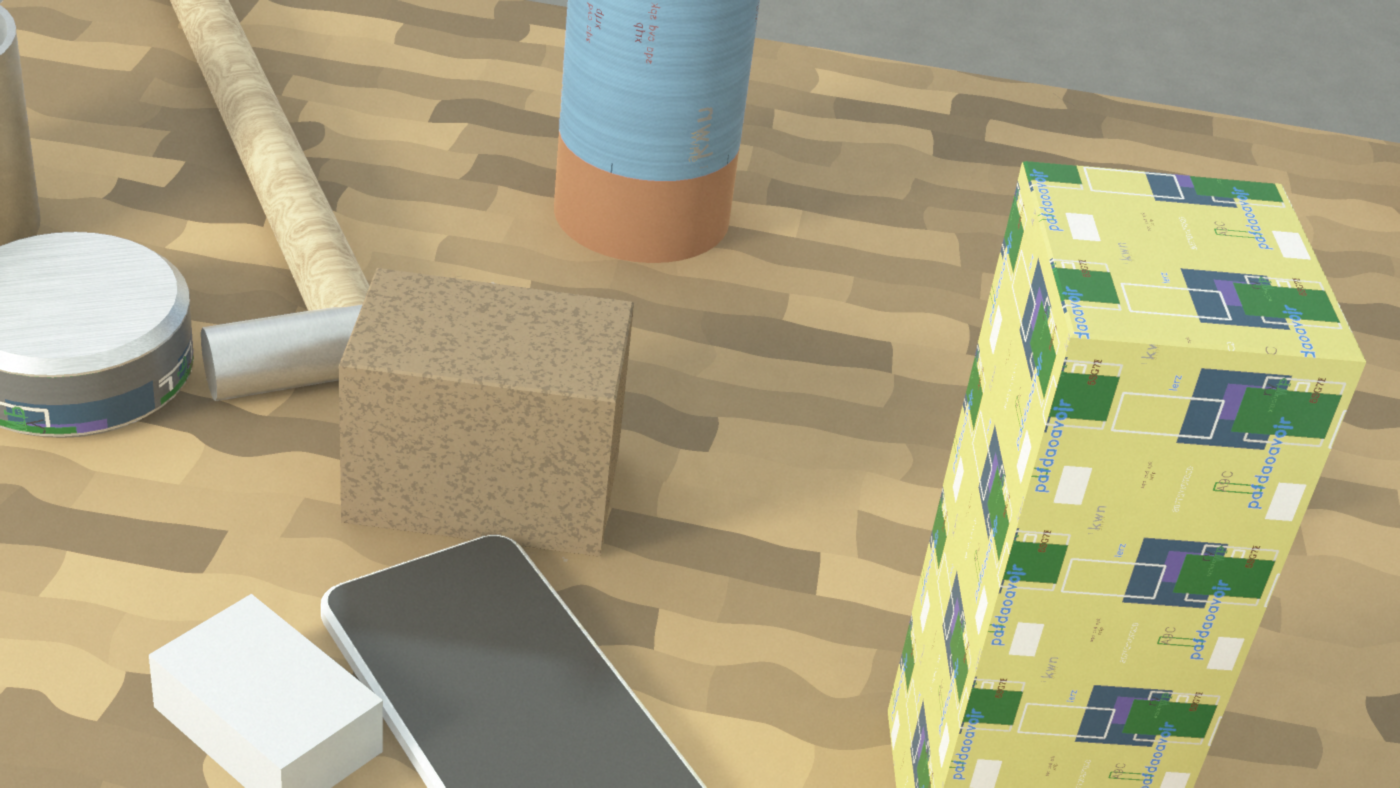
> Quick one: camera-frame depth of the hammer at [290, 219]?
about 73.7 centimeters
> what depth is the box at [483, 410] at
about 60.2 centimeters
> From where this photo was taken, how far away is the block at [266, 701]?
about 54.2 centimeters
